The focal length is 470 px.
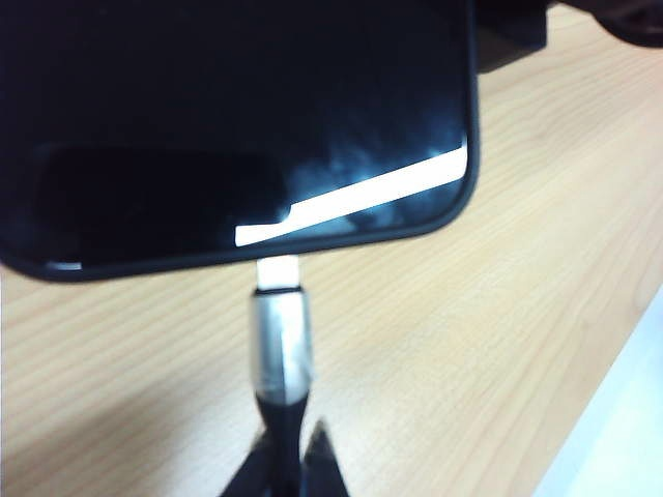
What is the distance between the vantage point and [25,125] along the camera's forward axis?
63mm

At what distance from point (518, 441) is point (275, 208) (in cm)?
18.6

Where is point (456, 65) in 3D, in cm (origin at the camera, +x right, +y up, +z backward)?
(2.0, 3.1, -8.0)

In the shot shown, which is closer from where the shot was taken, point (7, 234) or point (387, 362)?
point (7, 234)

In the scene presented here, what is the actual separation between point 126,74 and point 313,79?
27mm

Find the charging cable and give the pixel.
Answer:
[281,347]

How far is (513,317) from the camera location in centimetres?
23.3

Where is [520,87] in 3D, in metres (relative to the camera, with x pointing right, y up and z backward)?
(0.117, 0.106, -0.307)

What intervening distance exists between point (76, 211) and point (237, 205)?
0.022 m

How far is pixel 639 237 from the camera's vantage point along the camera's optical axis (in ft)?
1.114

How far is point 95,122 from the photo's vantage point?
6.5 centimetres

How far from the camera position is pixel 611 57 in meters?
0.417

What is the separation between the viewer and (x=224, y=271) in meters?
0.155

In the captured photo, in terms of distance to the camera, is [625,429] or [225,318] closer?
[225,318]

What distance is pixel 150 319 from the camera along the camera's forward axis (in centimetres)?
13.8

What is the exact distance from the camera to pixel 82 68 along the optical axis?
64 millimetres

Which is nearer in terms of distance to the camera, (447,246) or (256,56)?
(256,56)
